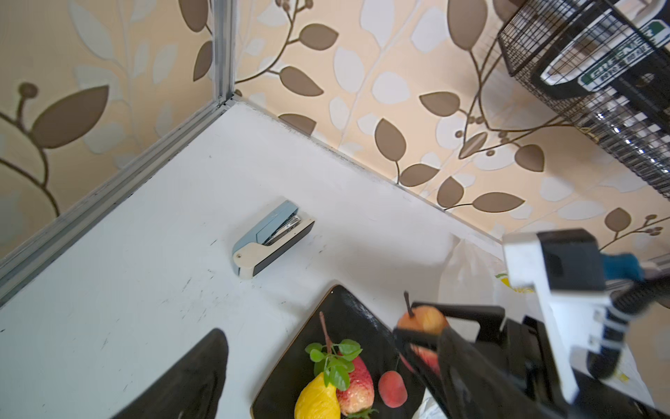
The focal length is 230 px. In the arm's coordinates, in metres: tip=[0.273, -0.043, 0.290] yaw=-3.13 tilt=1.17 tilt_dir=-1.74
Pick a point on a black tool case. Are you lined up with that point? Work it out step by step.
Black tool case: at (580, 86)
Where the gripper would land if lowered straight down: (243, 388)
Error right in the picture ≈ 0.316 m
Error up in the picture ≈ 0.286 m
Picture right, in the arm's axes = (cos(yaw), sin(yaw)) = (cos(-3.13), sin(-3.13)) = (-1.000, -0.012)
Picture up, in the arm's axes = (-sin(yaw), cos(yaw)) = (0.012, -1.000)
Move = error right · picture right + error up · picture up = 0.316 · (-1.000, -0.012) + 0.286 · (0.012, -1.000) = (-0.313, -0.290) m
Target = tip + move = (0.273, -0.043) + (-0.313, -0.290) = (-0.040, -0.333) m
Length of the move = √((-0.313)² + (-0.290)²) = 0.427 m
Lined up (within 0.02 m)? 0.427 ≥ 0.02, so no
